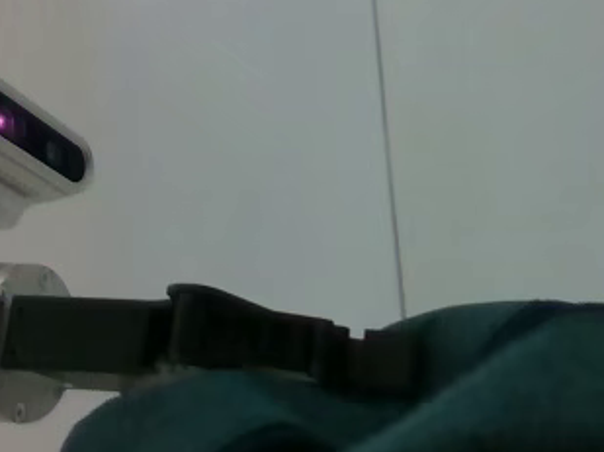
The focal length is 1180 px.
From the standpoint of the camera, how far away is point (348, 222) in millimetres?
775

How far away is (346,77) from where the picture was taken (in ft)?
2.547

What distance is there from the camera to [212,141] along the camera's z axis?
88.4cm

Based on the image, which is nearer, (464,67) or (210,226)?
(464,67)

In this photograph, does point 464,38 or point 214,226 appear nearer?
point 464,38

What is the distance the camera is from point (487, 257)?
0.688 metres

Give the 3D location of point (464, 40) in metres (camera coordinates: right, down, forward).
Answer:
(0.096, -0.111, 0.701)

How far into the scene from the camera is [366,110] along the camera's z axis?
763 mm

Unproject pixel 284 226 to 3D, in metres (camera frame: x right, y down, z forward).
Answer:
(-0.012, 0.000, 0.824)

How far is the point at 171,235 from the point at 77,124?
0.162 meters

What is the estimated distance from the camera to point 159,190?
93.5 cm

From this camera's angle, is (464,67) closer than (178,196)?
Yes

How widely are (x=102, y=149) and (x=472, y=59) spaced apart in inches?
15.68

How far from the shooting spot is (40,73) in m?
1.072

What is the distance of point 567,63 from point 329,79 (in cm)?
19.4

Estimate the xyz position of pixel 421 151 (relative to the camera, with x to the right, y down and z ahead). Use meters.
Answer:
(0.073, -0.046, 0.727)

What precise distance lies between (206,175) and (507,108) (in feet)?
0.943

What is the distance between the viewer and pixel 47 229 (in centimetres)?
106.5

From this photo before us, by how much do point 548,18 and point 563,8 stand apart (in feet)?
0.038

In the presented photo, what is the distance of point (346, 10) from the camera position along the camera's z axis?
0.776 m

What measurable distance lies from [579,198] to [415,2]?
174mm
